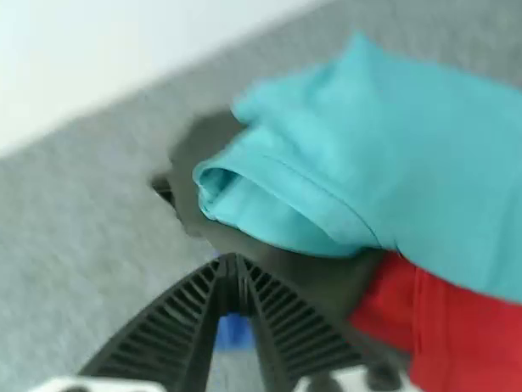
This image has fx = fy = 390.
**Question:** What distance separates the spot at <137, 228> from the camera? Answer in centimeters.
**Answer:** 29.9

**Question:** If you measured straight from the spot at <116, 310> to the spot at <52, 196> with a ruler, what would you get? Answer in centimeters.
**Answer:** 11.6

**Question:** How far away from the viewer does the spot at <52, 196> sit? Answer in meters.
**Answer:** 0.321

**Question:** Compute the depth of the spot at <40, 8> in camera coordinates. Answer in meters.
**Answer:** 0.344

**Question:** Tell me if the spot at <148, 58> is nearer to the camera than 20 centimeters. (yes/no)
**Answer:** No

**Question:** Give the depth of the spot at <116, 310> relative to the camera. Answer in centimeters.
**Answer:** 27.8

